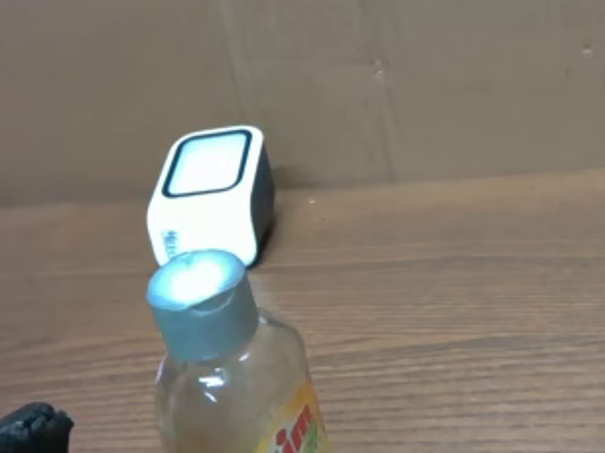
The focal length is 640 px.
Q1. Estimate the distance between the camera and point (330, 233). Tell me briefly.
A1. Estimated at 58.2 cm.

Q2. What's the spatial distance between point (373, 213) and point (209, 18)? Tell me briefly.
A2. Around 25.0 cm.

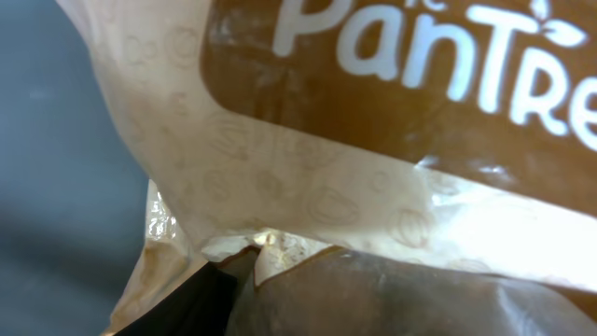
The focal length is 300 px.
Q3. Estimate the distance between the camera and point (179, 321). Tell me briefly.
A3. Estimated at 6.1 cm.

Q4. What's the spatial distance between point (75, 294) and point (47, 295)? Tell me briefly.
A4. Around 1.0 cm.

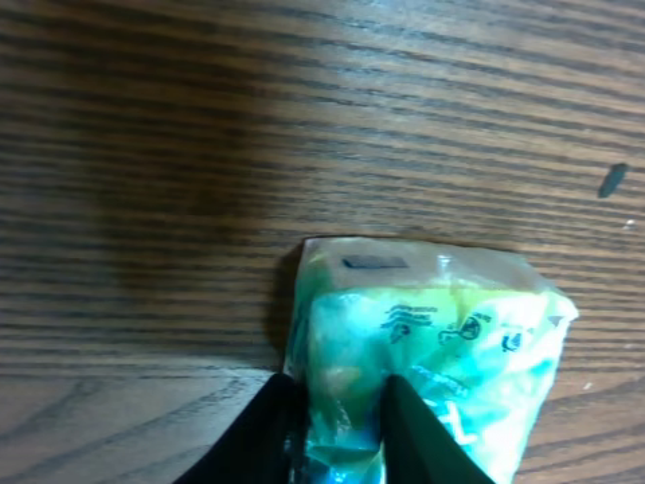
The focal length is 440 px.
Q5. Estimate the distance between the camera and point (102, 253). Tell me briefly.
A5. Estimated at 8.7 cm.

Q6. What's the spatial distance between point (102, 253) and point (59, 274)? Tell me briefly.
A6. Around 1.0 cm.

